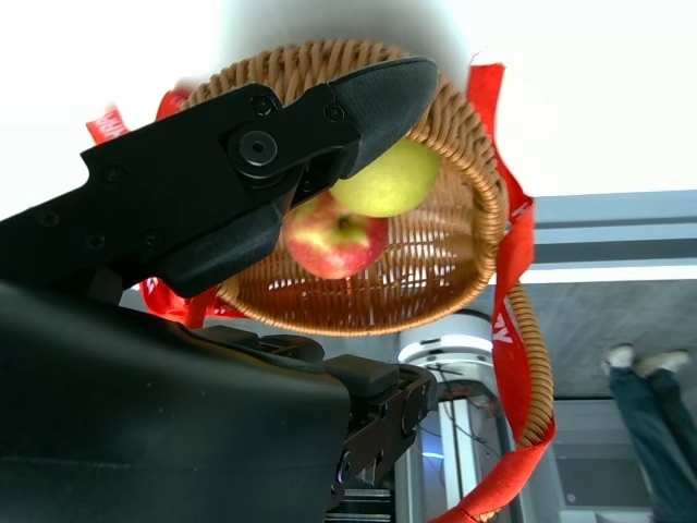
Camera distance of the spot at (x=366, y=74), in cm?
Roughly 9.7 centimeters from the viewpoint.
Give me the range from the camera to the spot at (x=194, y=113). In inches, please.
Approximately 3.1 inches.
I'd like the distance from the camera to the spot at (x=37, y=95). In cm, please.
About 25.9 centimeters from the camera.
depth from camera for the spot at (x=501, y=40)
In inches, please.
Approximately 8.9 inches.
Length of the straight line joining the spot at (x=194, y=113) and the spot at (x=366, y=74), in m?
I'd say 0.040 meters.
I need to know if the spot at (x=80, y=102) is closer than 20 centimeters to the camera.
no
